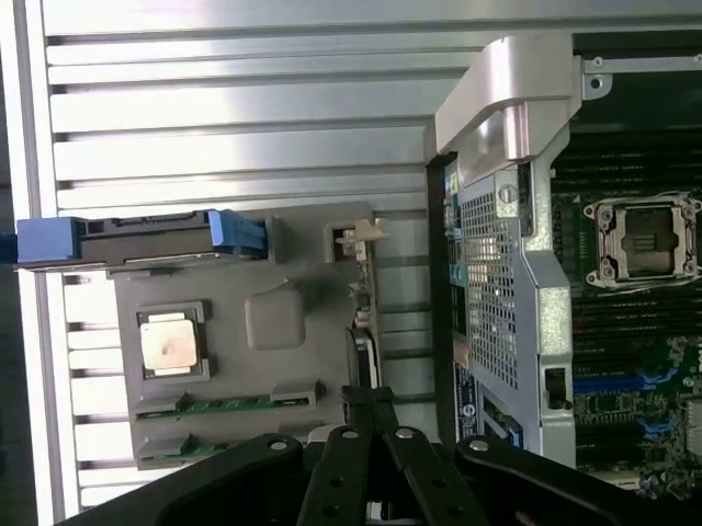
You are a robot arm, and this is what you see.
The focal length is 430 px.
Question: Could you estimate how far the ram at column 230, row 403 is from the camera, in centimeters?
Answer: About 35.0 centimeters.

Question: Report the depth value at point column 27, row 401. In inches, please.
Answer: Roughly 14.8 inches.

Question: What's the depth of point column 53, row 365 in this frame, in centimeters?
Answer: 36.7 centimeters.

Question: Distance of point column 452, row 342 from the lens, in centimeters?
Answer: About 35.5 centimeters from the camera.

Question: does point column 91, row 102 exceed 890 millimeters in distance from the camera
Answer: No

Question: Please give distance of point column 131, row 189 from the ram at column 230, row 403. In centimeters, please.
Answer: ~19.8 centimeters

